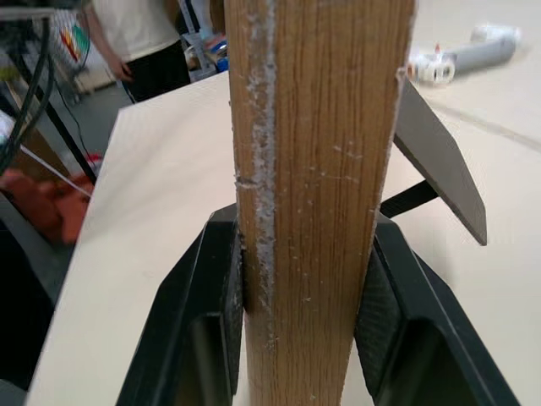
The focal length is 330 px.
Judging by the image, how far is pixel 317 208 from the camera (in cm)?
6.2

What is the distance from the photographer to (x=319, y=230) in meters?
0.06

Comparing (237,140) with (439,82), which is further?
(439,82)

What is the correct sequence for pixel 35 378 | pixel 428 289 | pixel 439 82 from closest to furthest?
1. pixel 428 289
2. pixel 35 378
3. pixel 439 82

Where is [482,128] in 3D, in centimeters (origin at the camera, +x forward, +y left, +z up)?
(25.5, -16.7, 5.8)

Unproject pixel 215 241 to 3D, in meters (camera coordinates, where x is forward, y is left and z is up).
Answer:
(0.070, 0.011, -0.008)

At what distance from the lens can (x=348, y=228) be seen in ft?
0.21

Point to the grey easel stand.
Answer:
(440, 161)

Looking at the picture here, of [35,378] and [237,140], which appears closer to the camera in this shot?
[237,140]

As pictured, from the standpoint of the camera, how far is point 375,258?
67mm

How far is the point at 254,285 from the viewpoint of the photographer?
0.07 m

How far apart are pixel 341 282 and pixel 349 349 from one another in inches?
0.99

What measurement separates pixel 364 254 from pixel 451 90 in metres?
0.32

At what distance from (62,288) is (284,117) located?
286 millimetres

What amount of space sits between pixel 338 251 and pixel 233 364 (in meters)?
0.03

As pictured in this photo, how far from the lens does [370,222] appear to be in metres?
0.06

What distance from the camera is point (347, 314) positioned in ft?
0.24

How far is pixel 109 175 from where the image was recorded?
42.4cm
